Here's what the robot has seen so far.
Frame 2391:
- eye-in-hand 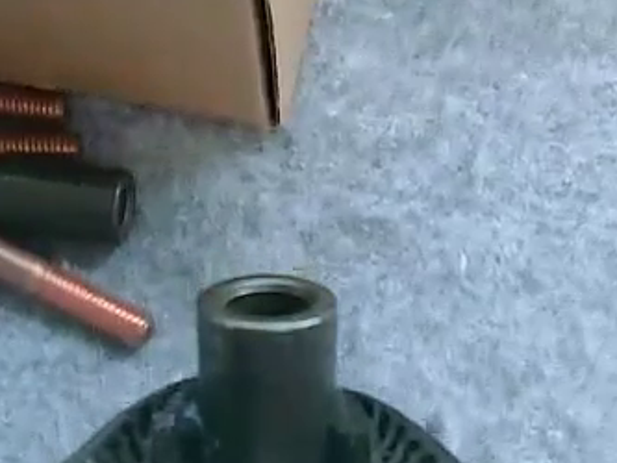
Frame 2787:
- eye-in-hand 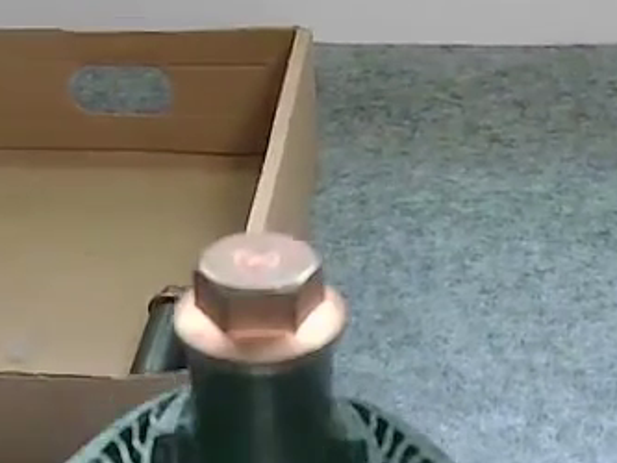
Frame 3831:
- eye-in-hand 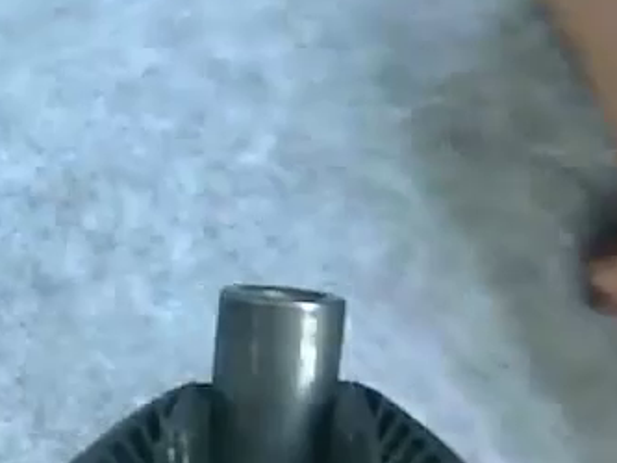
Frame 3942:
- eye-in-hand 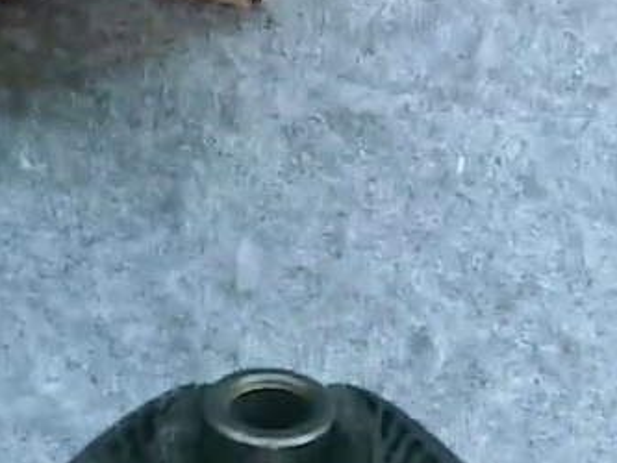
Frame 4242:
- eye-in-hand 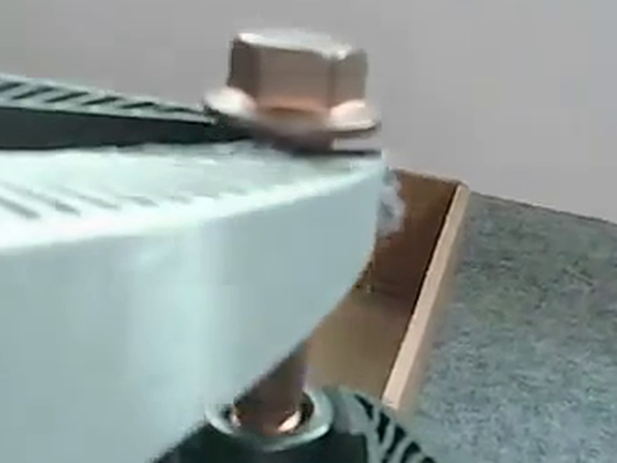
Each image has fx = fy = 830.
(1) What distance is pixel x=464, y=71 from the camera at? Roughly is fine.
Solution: Approximately 17 inches.
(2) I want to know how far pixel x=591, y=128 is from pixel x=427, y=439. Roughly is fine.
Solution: Approximately 14 inches.
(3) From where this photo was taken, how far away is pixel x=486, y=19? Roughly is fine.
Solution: Approximately 16 inches.
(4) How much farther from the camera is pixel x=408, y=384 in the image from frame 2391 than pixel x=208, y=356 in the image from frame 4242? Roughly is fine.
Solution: 5 inches.
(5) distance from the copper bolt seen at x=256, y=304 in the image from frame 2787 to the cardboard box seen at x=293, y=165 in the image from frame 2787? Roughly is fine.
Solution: Approximately 9 inches.
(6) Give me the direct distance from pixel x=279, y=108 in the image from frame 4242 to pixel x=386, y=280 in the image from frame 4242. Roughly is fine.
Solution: Approximately 12 inches.
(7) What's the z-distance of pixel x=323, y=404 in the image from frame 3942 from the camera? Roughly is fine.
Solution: Approximately 5 inches.
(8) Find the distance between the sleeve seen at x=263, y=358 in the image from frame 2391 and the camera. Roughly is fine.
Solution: Approximately 4 inches.
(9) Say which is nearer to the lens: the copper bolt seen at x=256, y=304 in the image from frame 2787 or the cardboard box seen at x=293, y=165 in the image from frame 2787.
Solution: The copper bolt.
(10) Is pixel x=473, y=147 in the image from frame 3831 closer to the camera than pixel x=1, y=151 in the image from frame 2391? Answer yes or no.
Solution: Yes.
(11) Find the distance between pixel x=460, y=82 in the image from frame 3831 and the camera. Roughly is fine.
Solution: Approximately 7 inches.
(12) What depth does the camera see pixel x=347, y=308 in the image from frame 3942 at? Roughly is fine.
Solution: Approximately 7 inches.
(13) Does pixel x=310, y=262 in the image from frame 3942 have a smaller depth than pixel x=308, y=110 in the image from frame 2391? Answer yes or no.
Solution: Yes.
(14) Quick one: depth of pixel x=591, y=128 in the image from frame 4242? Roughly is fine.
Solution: Approximately 17 inches.
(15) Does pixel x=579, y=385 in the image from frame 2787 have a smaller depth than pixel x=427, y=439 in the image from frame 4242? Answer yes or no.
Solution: No.
